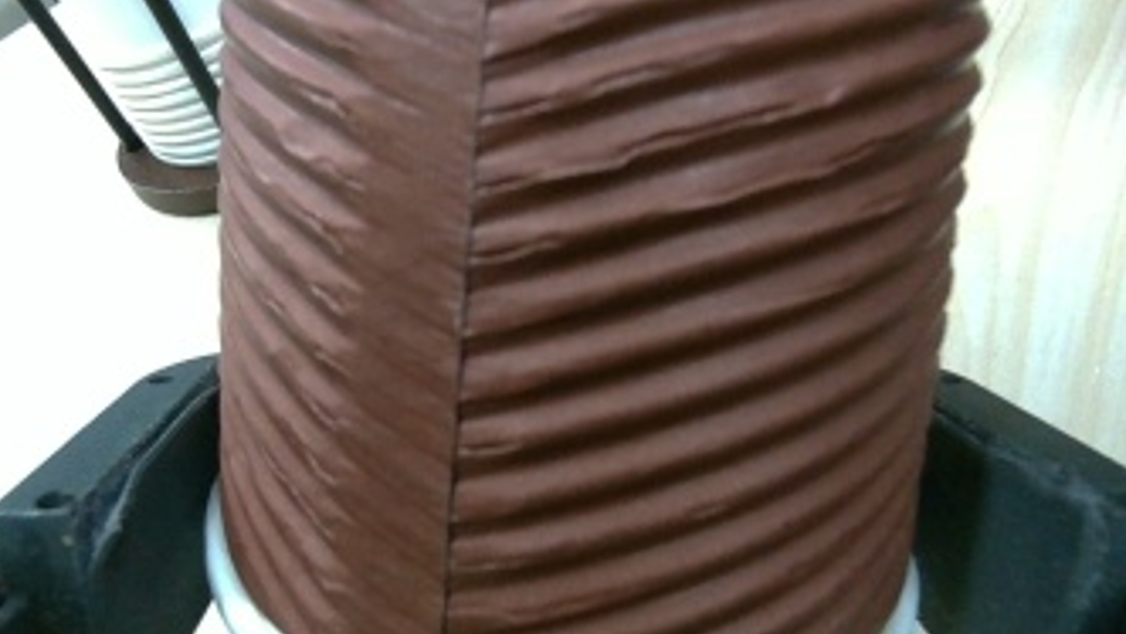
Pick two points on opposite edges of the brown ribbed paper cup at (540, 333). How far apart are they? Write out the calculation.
Actual span ≈ 6.0 cm
Endpoints: (225, 333), (937, 333)
Span in pixels = 937 - 225 = 712 px
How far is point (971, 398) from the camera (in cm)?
7.8
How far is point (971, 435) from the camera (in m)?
0.073
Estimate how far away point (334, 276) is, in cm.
5.2
